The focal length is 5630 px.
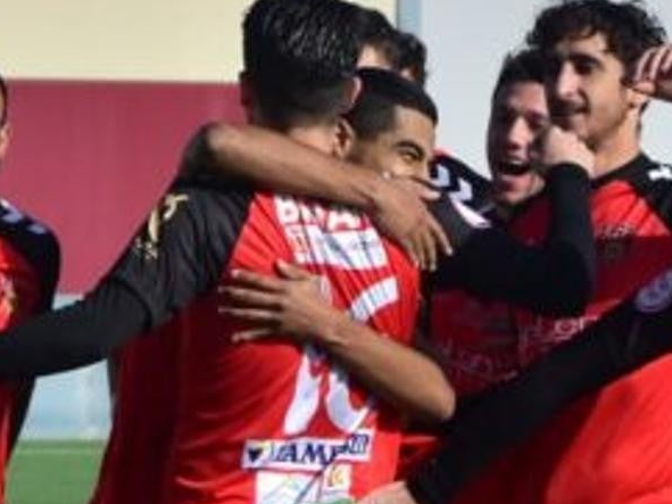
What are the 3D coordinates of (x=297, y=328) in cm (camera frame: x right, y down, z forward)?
(-7, 14, 1044)

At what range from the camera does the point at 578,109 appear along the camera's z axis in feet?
42.2

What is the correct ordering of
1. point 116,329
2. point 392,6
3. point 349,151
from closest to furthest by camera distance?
point 116,329 < point 349,151 < point 392,6

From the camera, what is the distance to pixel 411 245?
10.8 metres

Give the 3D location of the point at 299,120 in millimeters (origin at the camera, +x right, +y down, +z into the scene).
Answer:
(-69, -251, 10715)

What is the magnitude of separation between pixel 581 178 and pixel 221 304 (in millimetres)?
1431

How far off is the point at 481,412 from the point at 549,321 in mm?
1164

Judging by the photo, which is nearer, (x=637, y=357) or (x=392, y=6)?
(x=637, y=357)

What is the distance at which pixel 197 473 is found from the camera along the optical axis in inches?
420

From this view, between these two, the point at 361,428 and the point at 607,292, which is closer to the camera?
the point at 361,428

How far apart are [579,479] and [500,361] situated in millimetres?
488

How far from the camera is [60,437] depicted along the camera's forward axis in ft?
145

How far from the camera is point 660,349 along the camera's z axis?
38.2ft

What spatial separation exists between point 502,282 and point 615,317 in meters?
0.72

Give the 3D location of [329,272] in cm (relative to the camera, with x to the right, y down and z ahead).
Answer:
(-1, 4, 1070)

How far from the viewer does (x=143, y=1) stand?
5628 cm

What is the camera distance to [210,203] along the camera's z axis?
10642 millimetres

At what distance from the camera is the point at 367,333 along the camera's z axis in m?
10.6

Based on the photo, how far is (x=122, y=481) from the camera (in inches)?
489

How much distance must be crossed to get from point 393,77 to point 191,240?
102 inches

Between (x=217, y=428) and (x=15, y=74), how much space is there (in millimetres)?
45752

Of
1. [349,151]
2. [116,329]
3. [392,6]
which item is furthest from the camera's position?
[392,6]

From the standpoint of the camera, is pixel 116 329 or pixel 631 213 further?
pixel 631 213
